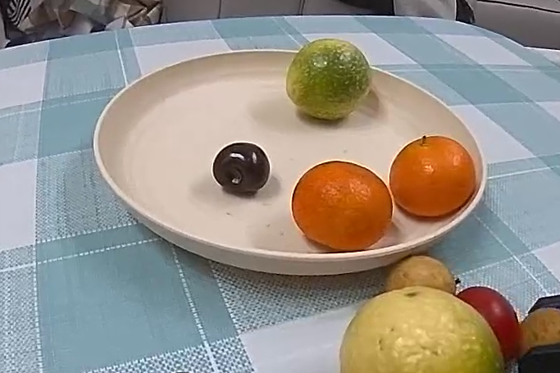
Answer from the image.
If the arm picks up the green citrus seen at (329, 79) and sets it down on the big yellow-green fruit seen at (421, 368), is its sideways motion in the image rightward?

Yes

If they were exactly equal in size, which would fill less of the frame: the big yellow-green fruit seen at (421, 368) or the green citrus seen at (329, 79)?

The green citrus

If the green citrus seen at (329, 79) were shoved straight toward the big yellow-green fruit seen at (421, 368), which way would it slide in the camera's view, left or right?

Right

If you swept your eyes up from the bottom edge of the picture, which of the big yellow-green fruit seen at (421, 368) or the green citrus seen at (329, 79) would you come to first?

The big yellow-green fruit

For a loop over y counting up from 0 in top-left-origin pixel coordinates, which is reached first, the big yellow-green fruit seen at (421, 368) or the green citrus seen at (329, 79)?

The green citrus

